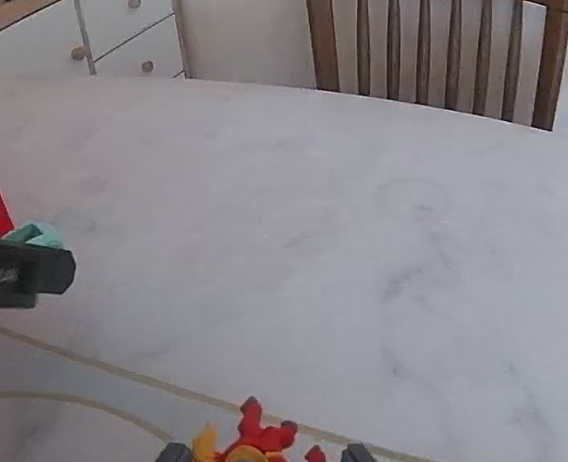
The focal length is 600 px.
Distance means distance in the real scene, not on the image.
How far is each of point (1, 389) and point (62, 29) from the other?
798 mm

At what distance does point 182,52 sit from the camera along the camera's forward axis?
4.111 ft

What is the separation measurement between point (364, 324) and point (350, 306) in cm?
1.3

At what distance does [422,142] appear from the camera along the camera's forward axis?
0.406 meters

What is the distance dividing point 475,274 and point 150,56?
1002mm

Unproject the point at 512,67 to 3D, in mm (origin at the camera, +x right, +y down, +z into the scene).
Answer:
(388, -289, 964)

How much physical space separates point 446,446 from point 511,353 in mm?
60

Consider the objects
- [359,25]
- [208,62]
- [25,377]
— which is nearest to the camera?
[25,377]

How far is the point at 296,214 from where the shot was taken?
0.349m

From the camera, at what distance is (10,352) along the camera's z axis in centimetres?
27.7

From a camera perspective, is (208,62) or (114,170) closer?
(114,170)

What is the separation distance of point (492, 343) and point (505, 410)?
0.038m

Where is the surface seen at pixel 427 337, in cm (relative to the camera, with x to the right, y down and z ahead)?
(6.5, 4.7, 26.5)

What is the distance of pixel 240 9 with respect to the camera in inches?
46.37

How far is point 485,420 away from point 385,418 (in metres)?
0.041

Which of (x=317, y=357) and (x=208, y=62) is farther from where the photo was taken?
(x=208, y=62)

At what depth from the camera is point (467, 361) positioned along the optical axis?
251 mm

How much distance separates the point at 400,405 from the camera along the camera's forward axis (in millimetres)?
236

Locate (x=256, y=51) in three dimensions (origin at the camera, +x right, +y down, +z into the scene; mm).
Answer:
(-56, -375, 1224)

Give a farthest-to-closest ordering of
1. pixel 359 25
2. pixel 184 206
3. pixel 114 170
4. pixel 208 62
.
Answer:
pixel 208 62
pixel 359 25
pixel 114 170
pixel 184 206

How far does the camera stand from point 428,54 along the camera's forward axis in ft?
3.382

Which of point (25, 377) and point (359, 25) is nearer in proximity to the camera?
point (25, 377)

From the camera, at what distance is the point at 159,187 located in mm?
387
